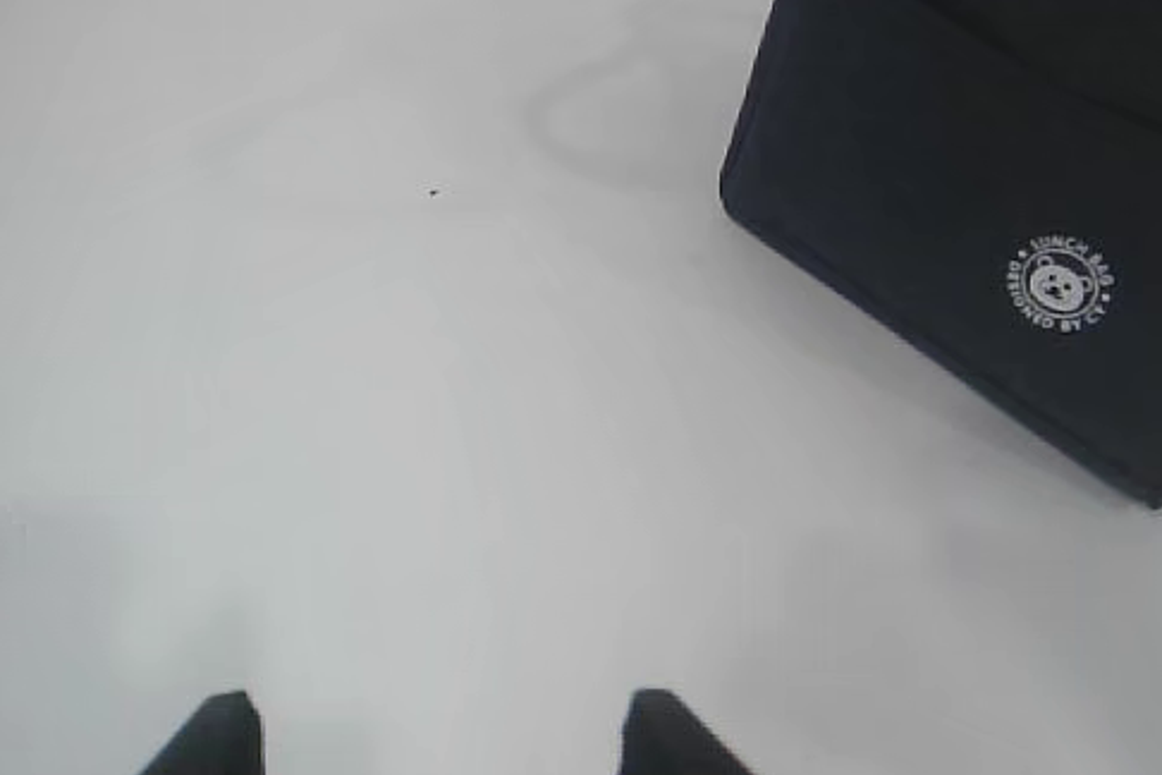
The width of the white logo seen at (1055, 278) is 0.03 m.
